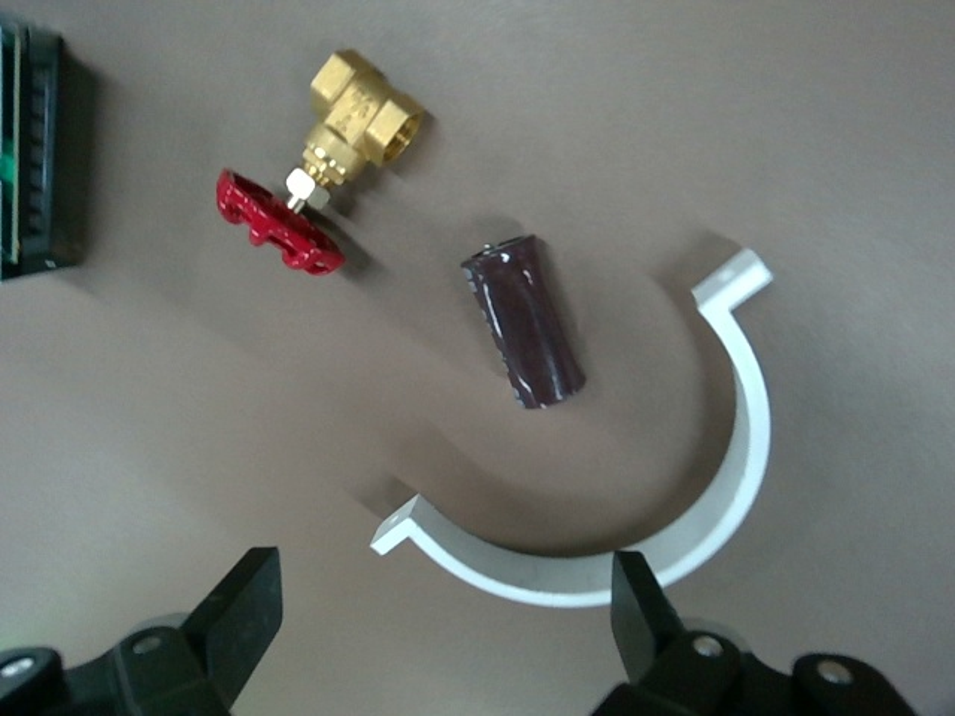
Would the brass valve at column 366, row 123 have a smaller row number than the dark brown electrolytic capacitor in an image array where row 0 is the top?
Yes

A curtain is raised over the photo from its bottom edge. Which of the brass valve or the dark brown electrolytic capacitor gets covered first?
The dark brown electrolytic capacitor

